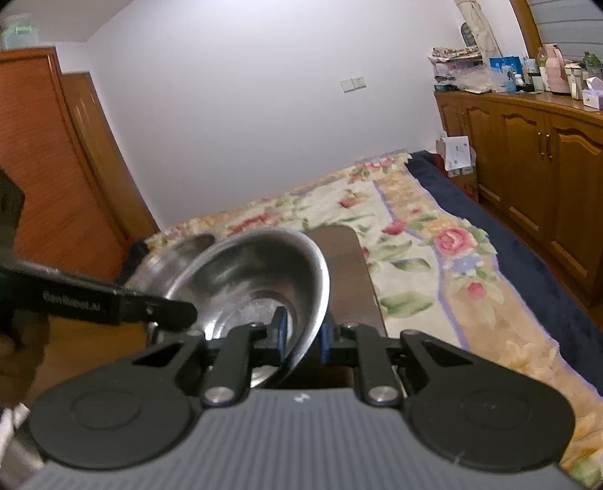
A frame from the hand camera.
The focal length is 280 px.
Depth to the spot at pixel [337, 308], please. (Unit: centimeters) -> It's 20.2 cm away.
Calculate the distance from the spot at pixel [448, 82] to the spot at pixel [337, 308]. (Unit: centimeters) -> roughly 181.7 cm
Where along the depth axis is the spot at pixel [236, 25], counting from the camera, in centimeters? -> Around 142.5 cm.
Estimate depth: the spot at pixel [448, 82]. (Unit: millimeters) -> Roughly 1349 mm from the viewpoint.
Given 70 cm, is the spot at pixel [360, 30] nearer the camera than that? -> no
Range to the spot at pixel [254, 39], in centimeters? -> Somewhere near 148.9 cm.
